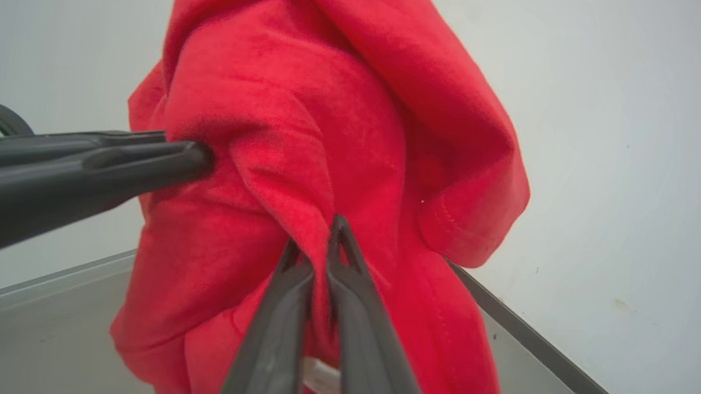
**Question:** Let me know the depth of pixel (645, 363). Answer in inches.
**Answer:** 18.4in

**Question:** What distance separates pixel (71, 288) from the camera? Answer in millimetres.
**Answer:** 628mm

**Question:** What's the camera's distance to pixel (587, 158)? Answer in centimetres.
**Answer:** 49.1cm

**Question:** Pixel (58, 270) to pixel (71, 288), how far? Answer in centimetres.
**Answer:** 4.7cm

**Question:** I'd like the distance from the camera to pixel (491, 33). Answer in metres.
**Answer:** 0.580m

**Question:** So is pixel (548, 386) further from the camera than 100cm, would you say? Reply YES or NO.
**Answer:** NO

